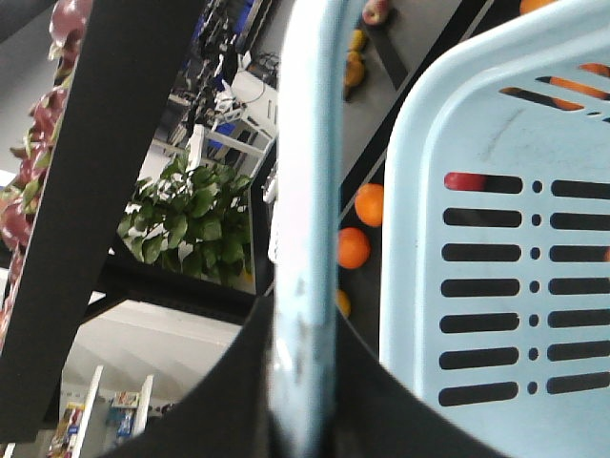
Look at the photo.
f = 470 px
Q: Guess how far the spot at pixel (185, 426) is from the lens. In meters, please. Roughly is fine. Just the number.
A: 0.06
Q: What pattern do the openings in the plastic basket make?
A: The basket has rows of long, rounded slots running side by side.
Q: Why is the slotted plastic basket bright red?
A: It's actually pale blue.
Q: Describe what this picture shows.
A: A tilted, close-up view shows a pale blue slotted plastic basket, with round orange and red items, leafy greens and shelves of goods behind it in what looks like a store.
Q: Distance between the spot at pixel (510, 130) and the spot at pixel (114, 218) please
In meters, please. Roughly is fine. Just the number.
A: 0.47
Q: How far is the point at (302, 191) from where the picture was taken, in meters? Roughly is fine. Just the number.
A: 0.08
Q: How much depth separates the spot at pixel (346, 372) from the spot at pixel (510, 130), in meters? Roughly is fine. Just the number.
A: 0.13
